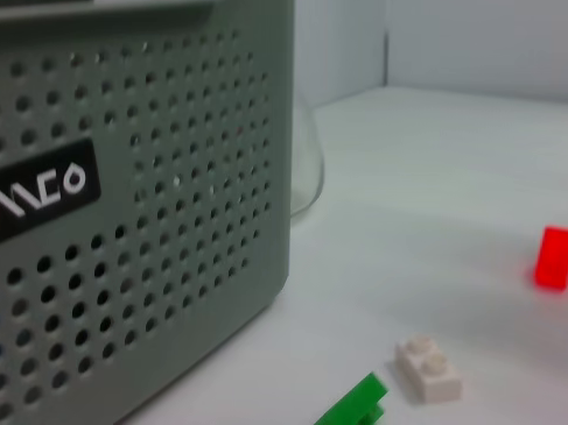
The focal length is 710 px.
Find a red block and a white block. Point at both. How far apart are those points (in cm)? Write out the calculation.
Red block: at (553, 256), depth: about 37.5 cm
White block: at (428, 369), depth: about 28.4 cm
Difference across the image: about 9.0 cm
Depth difference = 37.5 - 28.4 = 9.1 cm
Straight-line distance = sqrt(difference across the image^2 + depth difference^2) = sqrt(9.0^2 + 9.1^2) = 12.8 cm
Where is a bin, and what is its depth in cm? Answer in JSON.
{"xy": [92, 215], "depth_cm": 23.3}
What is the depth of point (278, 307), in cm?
35.7
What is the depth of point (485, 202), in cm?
50.1
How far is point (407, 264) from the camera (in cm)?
40.3
